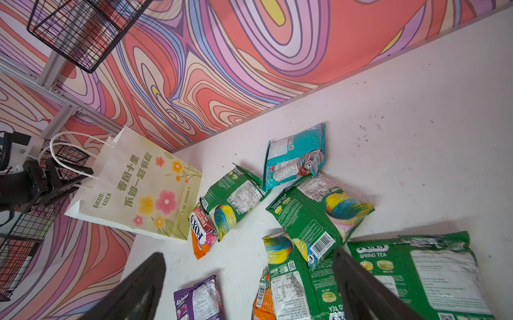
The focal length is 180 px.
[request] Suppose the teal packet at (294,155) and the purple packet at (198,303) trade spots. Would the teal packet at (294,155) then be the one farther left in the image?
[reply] Yes
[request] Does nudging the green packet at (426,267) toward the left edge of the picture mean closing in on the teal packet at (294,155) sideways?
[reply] Yes
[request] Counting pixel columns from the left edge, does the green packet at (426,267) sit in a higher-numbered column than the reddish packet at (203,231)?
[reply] Yes
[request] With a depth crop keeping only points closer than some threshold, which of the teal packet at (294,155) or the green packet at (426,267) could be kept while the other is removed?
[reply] The green packet
